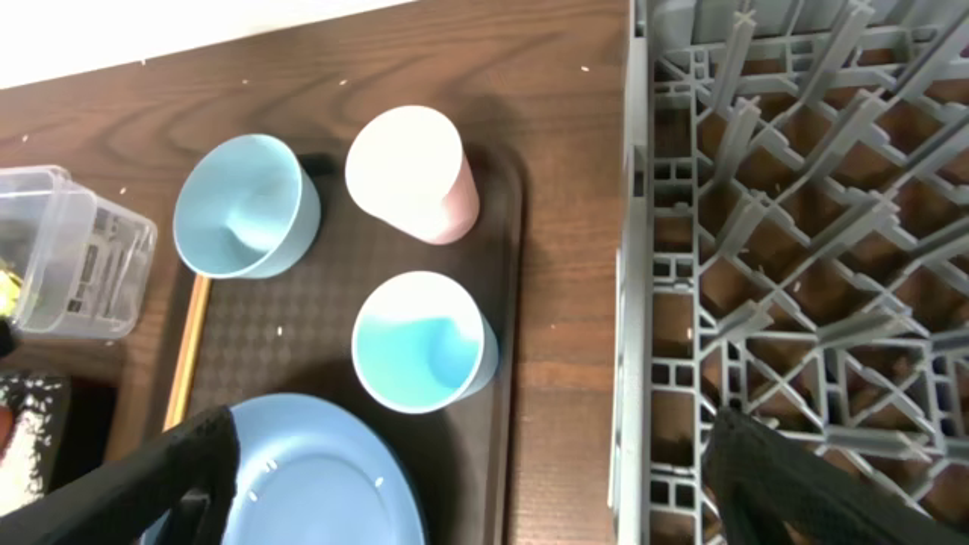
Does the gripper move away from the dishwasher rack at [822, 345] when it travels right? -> Nope.
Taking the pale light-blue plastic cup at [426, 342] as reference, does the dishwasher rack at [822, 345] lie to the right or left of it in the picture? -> Right.
